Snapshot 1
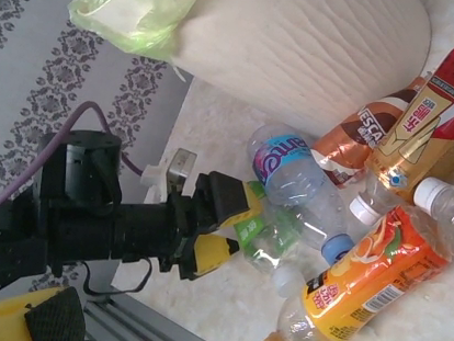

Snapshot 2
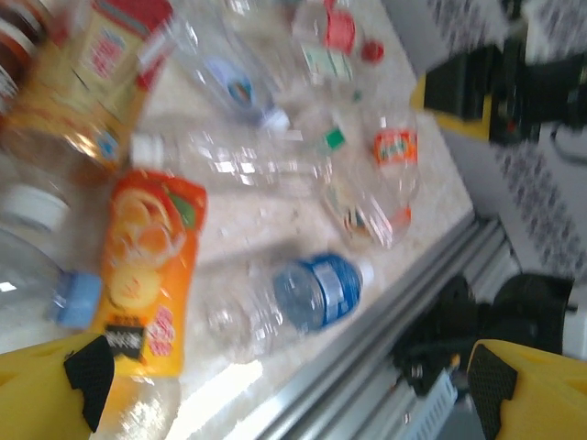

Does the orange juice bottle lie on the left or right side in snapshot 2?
left
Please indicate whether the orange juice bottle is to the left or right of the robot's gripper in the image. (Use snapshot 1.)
right
